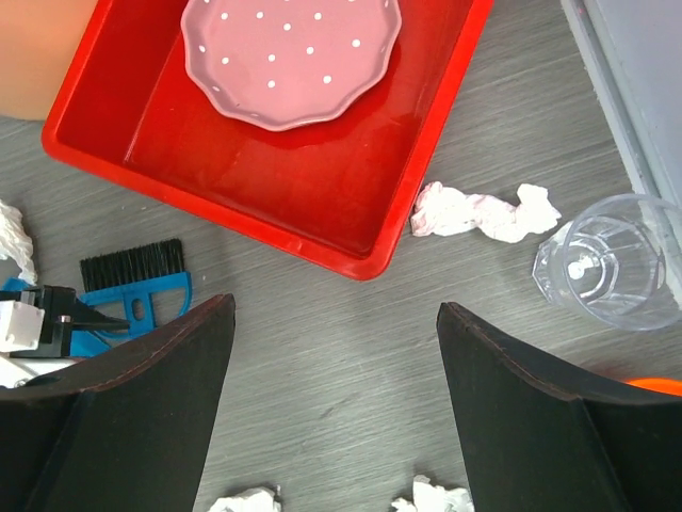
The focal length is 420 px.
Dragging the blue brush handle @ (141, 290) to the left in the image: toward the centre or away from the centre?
away from the centre
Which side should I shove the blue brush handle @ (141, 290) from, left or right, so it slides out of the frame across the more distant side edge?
left
